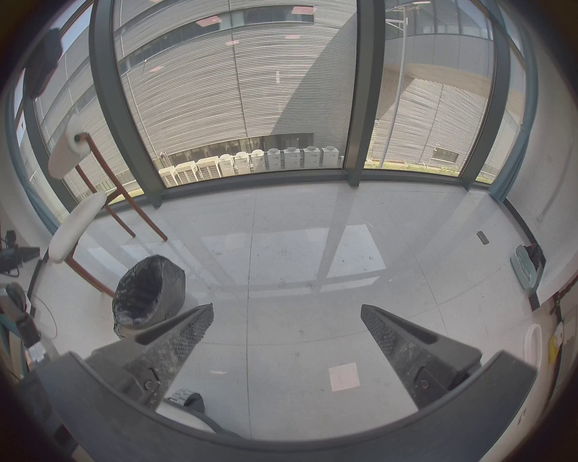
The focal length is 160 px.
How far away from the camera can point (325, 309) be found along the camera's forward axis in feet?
1.759

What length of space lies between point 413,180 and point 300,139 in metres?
1.001

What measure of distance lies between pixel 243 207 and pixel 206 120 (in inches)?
23.45

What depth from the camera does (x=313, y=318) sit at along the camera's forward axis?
521 mm

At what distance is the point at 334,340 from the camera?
0.462 meters

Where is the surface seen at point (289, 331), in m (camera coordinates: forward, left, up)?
(0.495, -0.004, -0.352)

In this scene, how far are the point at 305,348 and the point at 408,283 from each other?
0.512m

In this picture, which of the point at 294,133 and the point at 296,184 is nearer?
the point at 294,133

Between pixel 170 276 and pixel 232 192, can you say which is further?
pixel 232 192

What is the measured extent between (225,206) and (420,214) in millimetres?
1270

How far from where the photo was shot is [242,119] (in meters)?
0.786

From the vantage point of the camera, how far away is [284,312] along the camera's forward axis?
53.8 cm

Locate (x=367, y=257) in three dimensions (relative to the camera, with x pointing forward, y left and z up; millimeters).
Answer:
(666, -366, -115)

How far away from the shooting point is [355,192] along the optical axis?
0.974 m

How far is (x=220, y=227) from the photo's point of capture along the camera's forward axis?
32.39 inches

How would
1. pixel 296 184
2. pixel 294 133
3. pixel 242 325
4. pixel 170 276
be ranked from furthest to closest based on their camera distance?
pixel 296 184, pixel 294 133, pixel 242 325, pixel 170 276

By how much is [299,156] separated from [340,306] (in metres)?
0.927

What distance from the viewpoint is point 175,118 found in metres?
0.698

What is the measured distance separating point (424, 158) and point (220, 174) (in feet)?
5.486

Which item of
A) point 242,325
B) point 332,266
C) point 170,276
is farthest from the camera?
point 332,266

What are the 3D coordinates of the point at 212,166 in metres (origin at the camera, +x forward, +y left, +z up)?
(0.982, 0.534, 0.461)

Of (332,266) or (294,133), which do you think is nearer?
(332,266)

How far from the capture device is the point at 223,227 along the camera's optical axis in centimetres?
81.9
